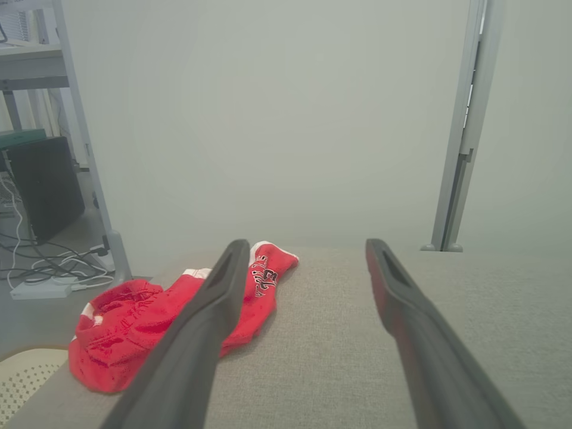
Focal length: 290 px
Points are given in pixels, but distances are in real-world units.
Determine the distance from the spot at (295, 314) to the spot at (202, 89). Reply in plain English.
Roughly 63.9 centimeters in a straight line.

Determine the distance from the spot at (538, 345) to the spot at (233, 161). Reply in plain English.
The distance is about 72.6 centimeters.

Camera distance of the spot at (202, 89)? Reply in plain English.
The camera is 75.7 centimeters from the spot at (202, 89).

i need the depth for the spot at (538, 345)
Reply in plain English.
The camera is 25.7 centimeters from the spot at (538, 345).

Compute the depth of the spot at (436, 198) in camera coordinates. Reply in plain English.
Approximately 74.2 centimeters.

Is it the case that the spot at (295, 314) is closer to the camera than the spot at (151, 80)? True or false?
True.

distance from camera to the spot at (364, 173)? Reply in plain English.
The depth is 75.4 centimeters.

